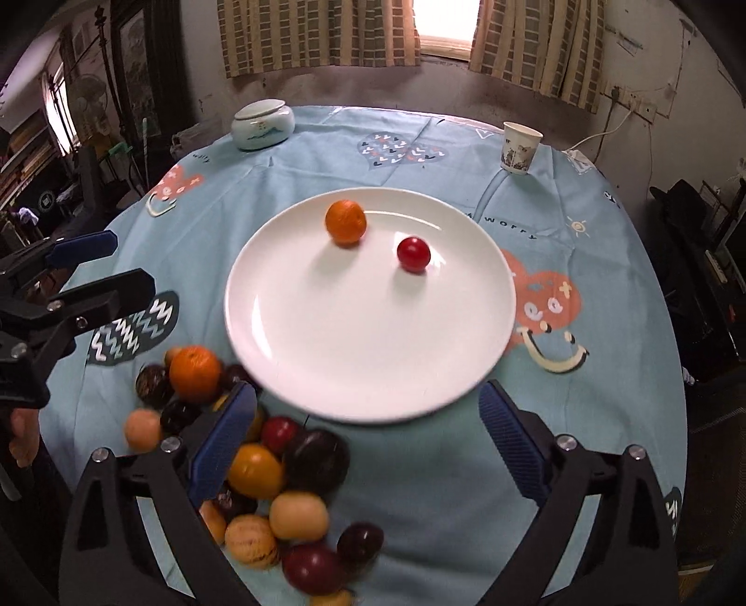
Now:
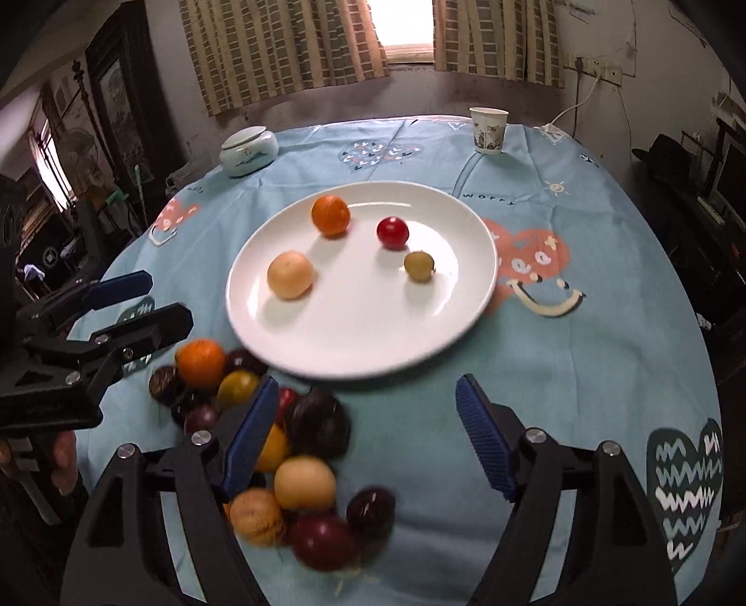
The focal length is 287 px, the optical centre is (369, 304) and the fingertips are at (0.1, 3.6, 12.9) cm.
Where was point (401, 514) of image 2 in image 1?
[387, 547]
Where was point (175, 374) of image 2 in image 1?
[164, 376]
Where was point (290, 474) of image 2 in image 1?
[286, 507]
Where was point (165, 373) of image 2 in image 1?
[154, 373]
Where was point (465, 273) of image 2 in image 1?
[480, 315]
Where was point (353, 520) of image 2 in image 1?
[343, 553]
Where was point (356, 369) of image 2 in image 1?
[359, 411]
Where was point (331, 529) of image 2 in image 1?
[322, 560]
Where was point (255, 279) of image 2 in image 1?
[258, 281]
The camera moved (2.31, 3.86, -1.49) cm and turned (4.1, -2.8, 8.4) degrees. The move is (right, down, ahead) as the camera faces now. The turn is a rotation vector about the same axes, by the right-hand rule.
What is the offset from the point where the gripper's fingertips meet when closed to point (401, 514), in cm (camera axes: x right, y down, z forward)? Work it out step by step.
In image 1: (387, 547)
Lens distortion: too large to triangulate
Estimated depth: about 14.4 cm
Right of the camera: about 2.0 cm
Down from the camera: about 13.1 cm
Offset = (right, down, depth) - fingertips = (2.0, 13.1, 14.4) - (0.1, 3.6, 12.9) = (1.9, 9.5, 1.5) cm
Is that point where the fingertips would close? no
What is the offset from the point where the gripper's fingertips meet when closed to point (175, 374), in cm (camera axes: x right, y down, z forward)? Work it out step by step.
In image 1: (164, 376)
Lens distortion: too large to triangulate
Estimated depth: about 21.6 cm
Right of the camera: about -18.0 cm
Down from the camera: about 6.4 cm
Offset = (right, down, depth) - fingertips = (-18.0, 6.4, 21.6) - (0.1, 3.6, 12.9) = (-18.1, 2.8, 8.7) cm
Is that point where the fingertips would close? no
